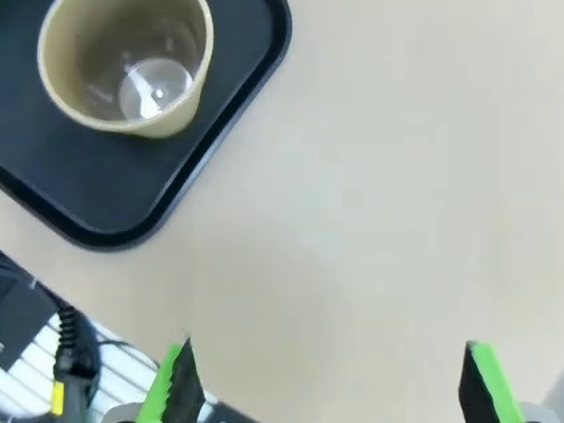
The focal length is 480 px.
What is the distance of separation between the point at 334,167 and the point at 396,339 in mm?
163

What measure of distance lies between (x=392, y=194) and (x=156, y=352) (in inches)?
9.47

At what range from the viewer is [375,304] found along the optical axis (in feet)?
1.338

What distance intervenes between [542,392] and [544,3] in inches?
16.25

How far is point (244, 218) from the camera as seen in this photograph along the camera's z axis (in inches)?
15.28

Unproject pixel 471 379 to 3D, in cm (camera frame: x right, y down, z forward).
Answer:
(5.1, 4.6, 12.0)

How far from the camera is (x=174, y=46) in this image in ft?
1.115

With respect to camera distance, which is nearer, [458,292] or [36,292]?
[458,292]

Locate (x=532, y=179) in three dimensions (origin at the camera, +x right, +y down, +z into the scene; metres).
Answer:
(0.240, -0.032, 0.421)

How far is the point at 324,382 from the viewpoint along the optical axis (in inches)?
15.97

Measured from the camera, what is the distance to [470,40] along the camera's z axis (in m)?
0.404

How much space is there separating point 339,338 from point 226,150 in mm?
185

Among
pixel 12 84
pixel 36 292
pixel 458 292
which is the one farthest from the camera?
pixel 36 292

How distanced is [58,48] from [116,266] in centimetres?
19.9

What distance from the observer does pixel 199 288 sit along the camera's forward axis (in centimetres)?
38.7

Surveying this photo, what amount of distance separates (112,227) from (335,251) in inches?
7.20

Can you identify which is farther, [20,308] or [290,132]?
[20,308]

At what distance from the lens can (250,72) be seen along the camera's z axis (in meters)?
0.375

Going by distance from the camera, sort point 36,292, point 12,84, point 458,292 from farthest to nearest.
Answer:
1. point 36,292
2. point 458,292
3. point 12,84

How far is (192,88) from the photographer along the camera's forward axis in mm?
225

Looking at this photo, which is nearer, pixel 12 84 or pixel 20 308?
pixel 12 84

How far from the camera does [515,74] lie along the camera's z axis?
0.411 metres

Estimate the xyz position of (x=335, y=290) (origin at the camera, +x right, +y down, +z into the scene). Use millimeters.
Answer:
(45, 66, 402)
